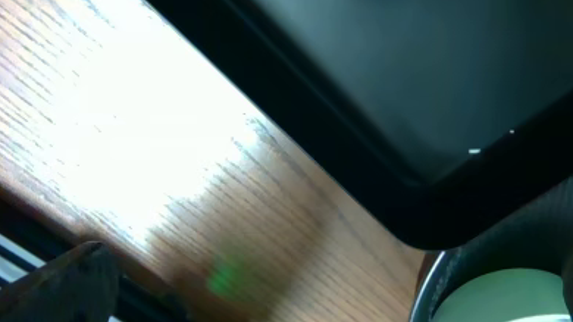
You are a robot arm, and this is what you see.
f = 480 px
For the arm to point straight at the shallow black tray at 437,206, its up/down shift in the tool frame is 8.6 centimeters down.
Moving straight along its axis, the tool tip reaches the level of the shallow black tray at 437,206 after 12.5 centimeters.
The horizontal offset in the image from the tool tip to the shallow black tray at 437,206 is 4.9 centimeters right.
